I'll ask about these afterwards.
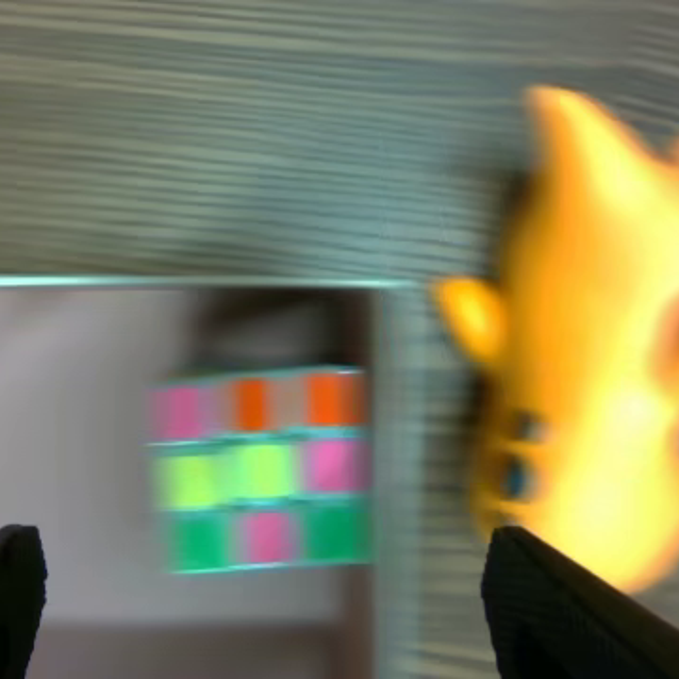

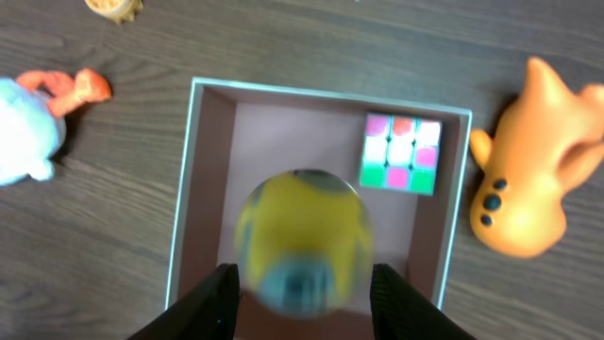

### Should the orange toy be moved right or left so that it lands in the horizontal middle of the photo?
left

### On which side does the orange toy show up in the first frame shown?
right

